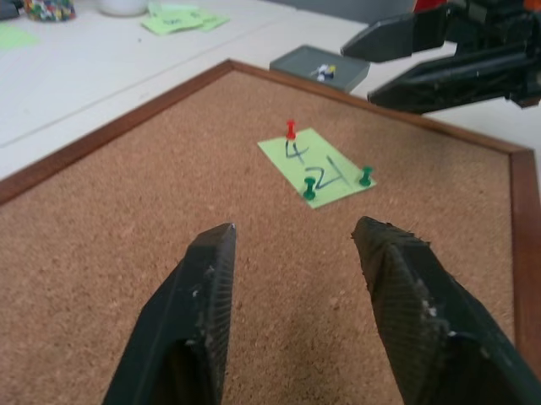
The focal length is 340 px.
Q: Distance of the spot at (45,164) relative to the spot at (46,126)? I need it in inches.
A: They're about 3.1 in apart.
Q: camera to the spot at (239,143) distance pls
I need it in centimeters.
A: It's 24.3 cm away.
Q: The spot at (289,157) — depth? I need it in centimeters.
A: That's 23.4 cm.
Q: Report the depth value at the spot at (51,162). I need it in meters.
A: It's about 0.208 m away.
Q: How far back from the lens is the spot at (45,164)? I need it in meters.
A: I'd estimate 0.205 m.
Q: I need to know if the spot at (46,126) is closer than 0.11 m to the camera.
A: no
